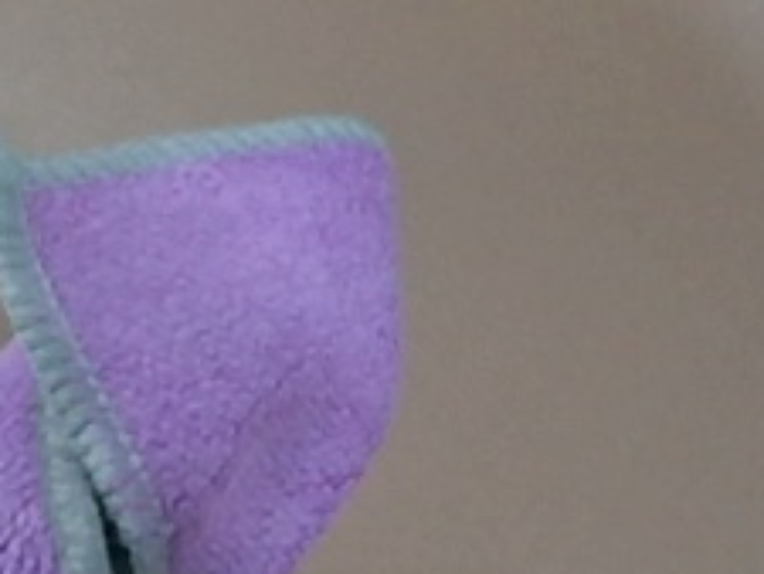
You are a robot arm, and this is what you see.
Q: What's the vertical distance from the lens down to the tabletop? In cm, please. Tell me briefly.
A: The camera is at 40.1cm.
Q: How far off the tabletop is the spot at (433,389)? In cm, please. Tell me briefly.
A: It's 0.0cm up.
